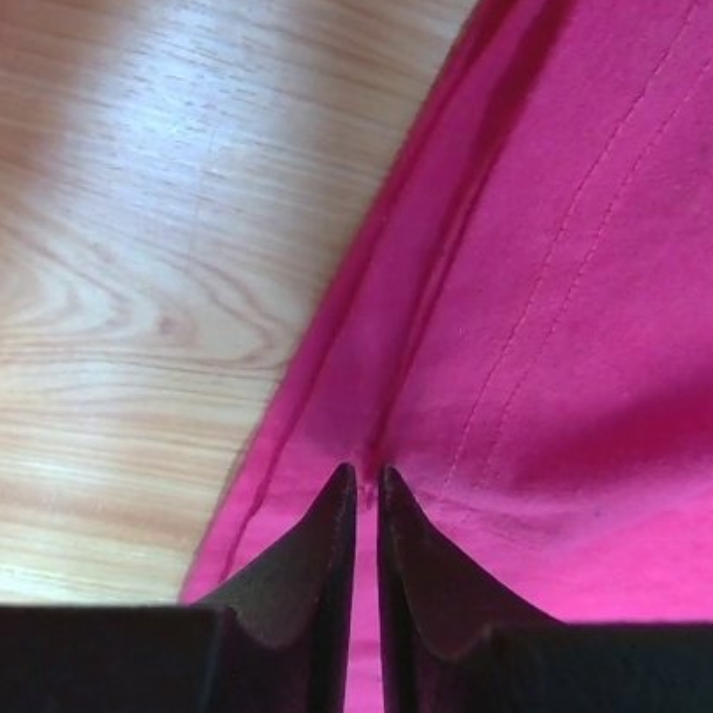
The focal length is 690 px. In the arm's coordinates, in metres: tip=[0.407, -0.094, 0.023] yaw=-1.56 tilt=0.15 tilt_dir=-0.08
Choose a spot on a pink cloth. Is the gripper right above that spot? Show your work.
Pink cloth: at (618, 321)
Where the gripper would land: (366, 455)
Error right in the picture ≈ 0.047 m
Error up in the picture ≈ 0.037 m
Picture right, in the arm's axes = (cos(yaw), sin(yaw)) = (cos(-1.56), sin(-1.56)) = (0.011, -1.000)
Picture up, in the arm's axes = (-sin(yaw), cos(yaw)) = (1.000, 0.011)
Move = error right × picture right + error up × picture up = 0.047 × (0.011, -1.000) + 0.037 × (1.000, 0.011) = (0.038, -0.047) m
Target = tip + move = (0.407, -0.094) + (0.038, -0.047) = (0.445, -0.141) m
Length of the move = √(0.038² + (-0.047)²) = 0.060 m
Lined up (within 0.02 m)? 0.060 ≥ 0.02, so no
